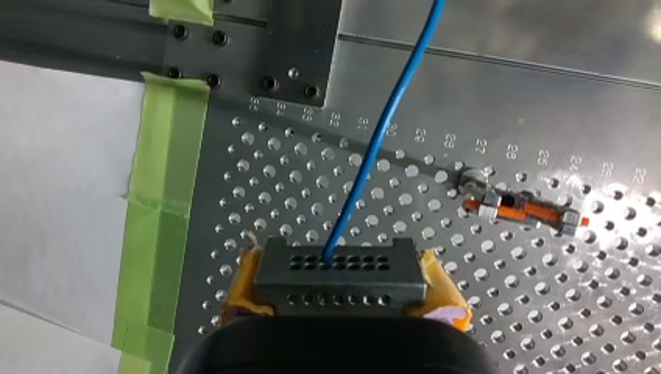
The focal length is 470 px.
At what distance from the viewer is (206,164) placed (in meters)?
0.346

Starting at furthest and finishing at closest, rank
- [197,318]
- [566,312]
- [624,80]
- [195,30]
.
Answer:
1. [197,318]
2. [195,30]
3. [566,312]
4. [624,80]

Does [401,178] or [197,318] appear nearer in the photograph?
[401,178]

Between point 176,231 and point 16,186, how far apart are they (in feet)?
0.468

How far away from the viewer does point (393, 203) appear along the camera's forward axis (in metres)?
0.327

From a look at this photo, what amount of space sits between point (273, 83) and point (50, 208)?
0.209 m

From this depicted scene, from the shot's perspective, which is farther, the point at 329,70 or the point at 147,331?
the point at 147,331

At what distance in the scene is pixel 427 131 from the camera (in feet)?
1.044

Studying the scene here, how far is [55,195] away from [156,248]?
0.094m

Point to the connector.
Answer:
(340,270)

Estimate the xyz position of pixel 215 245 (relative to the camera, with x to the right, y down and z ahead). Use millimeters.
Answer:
(-87, 34, 352)

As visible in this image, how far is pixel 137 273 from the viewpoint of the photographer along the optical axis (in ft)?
1.197

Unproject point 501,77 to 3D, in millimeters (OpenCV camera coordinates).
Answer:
(110, -80, 307)

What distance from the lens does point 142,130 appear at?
35.2cm

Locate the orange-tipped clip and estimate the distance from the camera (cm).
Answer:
[524,211], 16.1 cm

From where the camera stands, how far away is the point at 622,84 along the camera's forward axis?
29.6 centimetres

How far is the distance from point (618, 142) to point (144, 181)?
0.330 meters

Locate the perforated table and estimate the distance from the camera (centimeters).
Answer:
[374, 203], 32.9 centimeters

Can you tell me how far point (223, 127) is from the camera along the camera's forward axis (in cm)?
34.1

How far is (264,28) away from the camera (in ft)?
1.074
